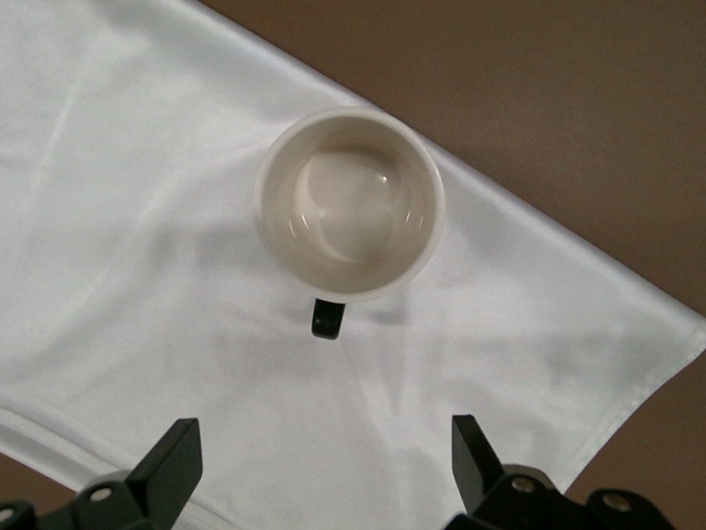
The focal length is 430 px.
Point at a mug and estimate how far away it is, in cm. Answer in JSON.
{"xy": [349, 190], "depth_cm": 28.8}
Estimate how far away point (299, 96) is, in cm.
27.7
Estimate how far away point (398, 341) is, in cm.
30.5
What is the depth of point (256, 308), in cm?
30.6
